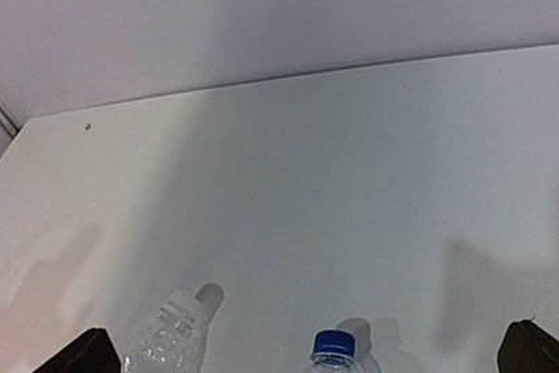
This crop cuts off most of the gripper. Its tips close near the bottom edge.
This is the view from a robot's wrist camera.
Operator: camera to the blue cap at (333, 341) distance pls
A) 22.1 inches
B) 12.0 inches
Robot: B
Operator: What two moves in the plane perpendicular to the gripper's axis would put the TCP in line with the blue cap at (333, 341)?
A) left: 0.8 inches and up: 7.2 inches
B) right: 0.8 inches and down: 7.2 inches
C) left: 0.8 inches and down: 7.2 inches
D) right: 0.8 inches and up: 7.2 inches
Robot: B
